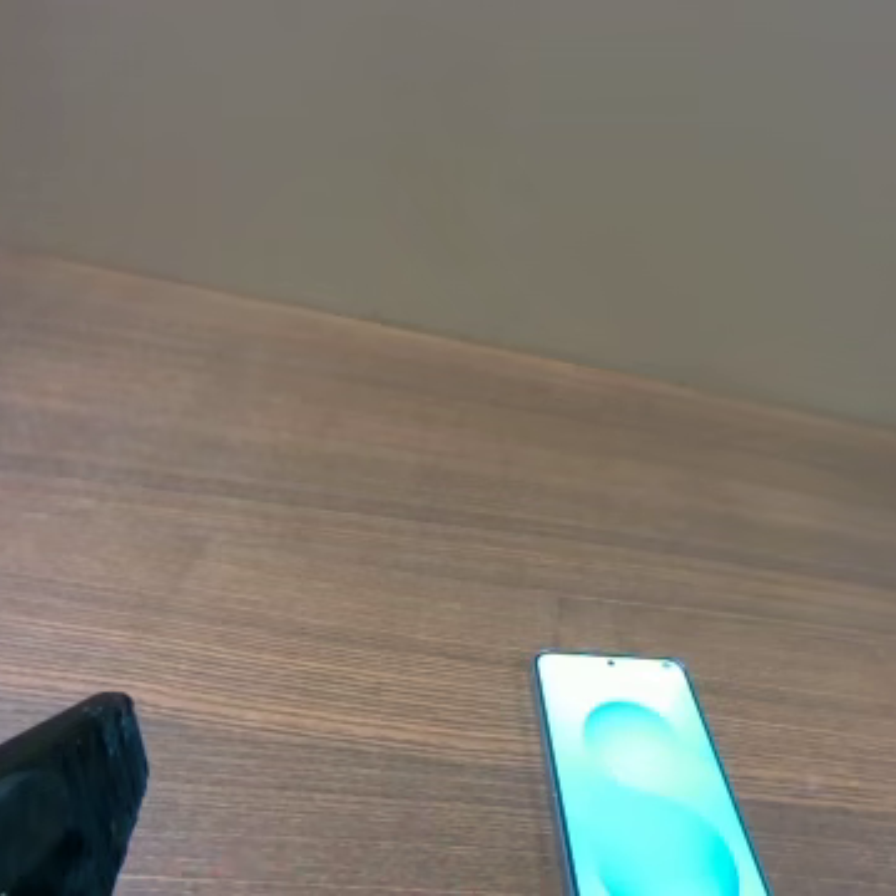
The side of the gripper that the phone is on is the right.
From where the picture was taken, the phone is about 11.1 inches away.
